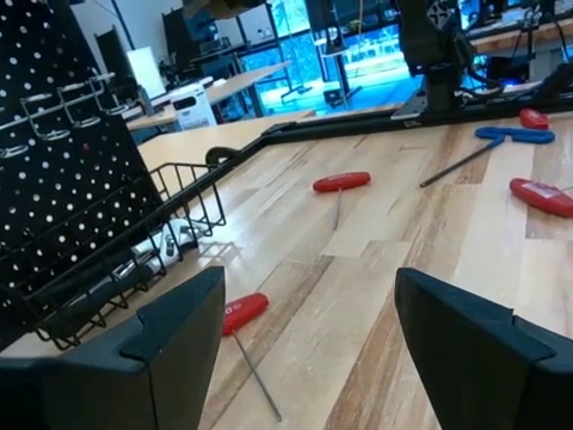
Please give the three-axis offset from the jaws to the screwdriver near (x=248, y=306).
Left 3.4 centimetres, then down 13.3 centimetres, then forward 19.7 centimetres
Please give the three-axis offset from the jaws to the metal shaft near (x=248, y=360).
Left 3.1 centimetres, then down 15.1 centimetres, then forward 14.8 centimetres
